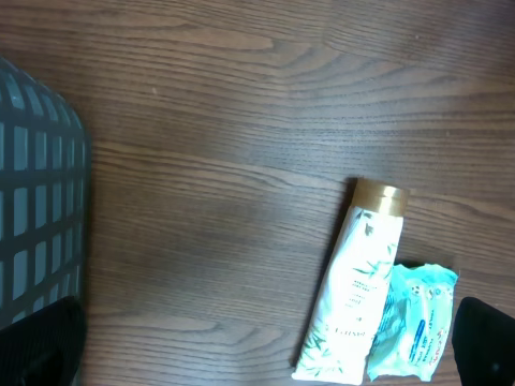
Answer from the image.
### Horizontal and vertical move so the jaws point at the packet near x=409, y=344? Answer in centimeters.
right by 13.8 and down by 20.2

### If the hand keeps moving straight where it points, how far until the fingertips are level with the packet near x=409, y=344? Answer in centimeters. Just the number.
16.3

